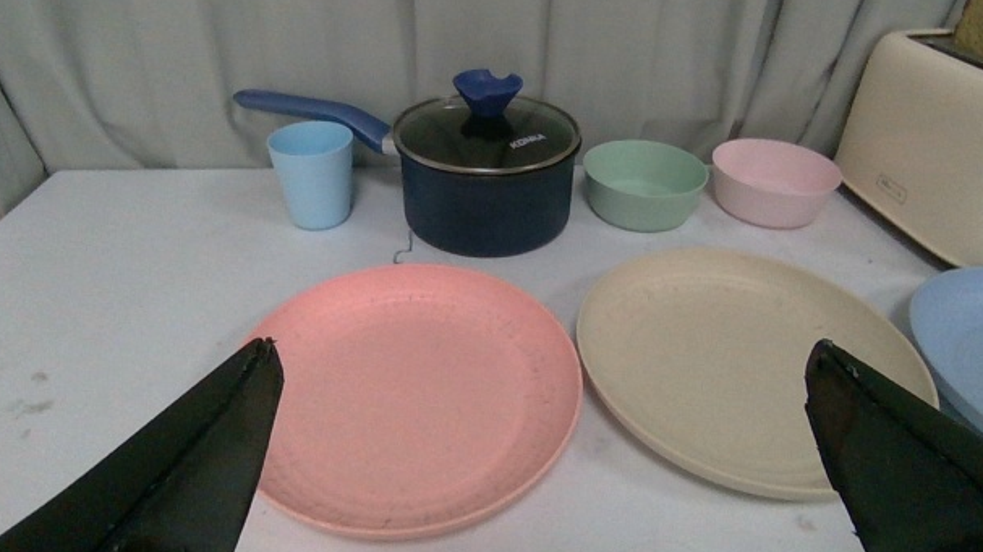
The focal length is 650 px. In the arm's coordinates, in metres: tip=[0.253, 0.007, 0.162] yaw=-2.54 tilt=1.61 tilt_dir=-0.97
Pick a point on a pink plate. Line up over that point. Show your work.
Pink plate: at (415, 390)
Where the gripper would land: below the picture
Offset right in the picture ≈ -0.039 m
Offset up in the picture ≈ 0.250 m
Picture right, in the arm's axes = (cos(yaw), sin(yaw)) = (cos(-2.54), sin(-2.54)) = (-0.824, -0.566)
Picture up, in the arm's axes = (-sin(yaw), cos(yaw)) = (0.566, -0.824)
Move = offset right * picture right + offset up * picture up = -0.039 * (-0.824, -0.566) + 0.250 * (0.566, -0.824) = (0.174, -0.184) m
Goal = tip + move = (0.253, 0.007) + (0.174, -0.184) = (0.427, -0.177) m
Distance to move = sqrt(0.174^2 + (-0.184)^2) = 0.253 m
Lined up to begin with (within 0.02 m)? 0.253 >= 0.02, so no
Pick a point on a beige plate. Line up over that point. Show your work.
Beige plate: at (747, 363)
Where the gripper would land: below the picture
Offset right in the picture ≈ 0.192 m
Offset up in the picture ≈ 0.269 m
Picture right, in the arm's axes = (cos(yaw), sin(yaw)) = (cos(-2.54), sin(-2.54)) = (-0.824, -0.566)
Picture up, in the arm's axes = (-sin(yaw), cos(yaw)) = (0.566, -0.824)
Move = offset right * picture right + offset up * picture up = 0.192 * (-0.824, -0.566) + 0.269 * (0.566, -0.824) = (-0.006, -0.330) m
Goal = tip + move = (0.253, 0.007) + (-0.006, -0.330) = (0.247, -0.323) m
Distance to move = sqrt((-0.006)^2 + (-0.330)^2) = 0.330 m
Lined up to begin with (within 0.02 m)? 0.330 >= 0.02, so no
